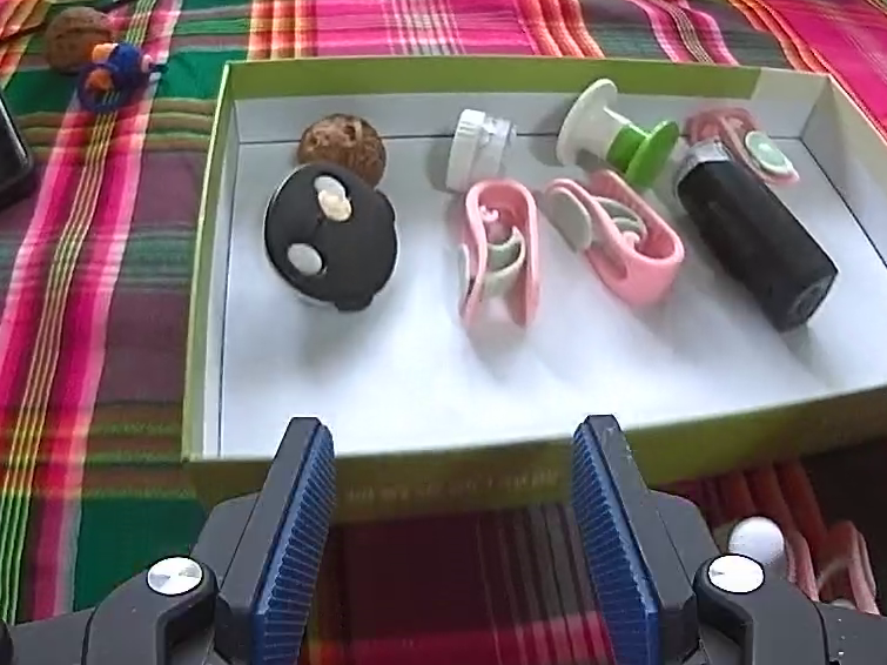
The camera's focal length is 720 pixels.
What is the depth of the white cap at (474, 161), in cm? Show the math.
True size ~ 2.5 cm
Opposite edges: (467, 189), (487, 114)
Apparent size = sqrt((487 - 467)**2 + (189 - 114)**2) = 78 px
Distance from the camera = focal length * true size / apparent size = 720 * 2.5 / 78 = 23.1 cm
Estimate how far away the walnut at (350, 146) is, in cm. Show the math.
True size ~ 2.8 cm
Opposite edges: (303, 131), (386, 158)
Apparent size = sqrt((386 - 303)**2 + (158 - 131)**2) = 87 px
Distance from the camera = focal length * true size / apparent size = 720 * 2.8 / 87 = 23.2 cm
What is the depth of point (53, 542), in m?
0.150
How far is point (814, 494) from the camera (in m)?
0.180
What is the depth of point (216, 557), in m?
0.083
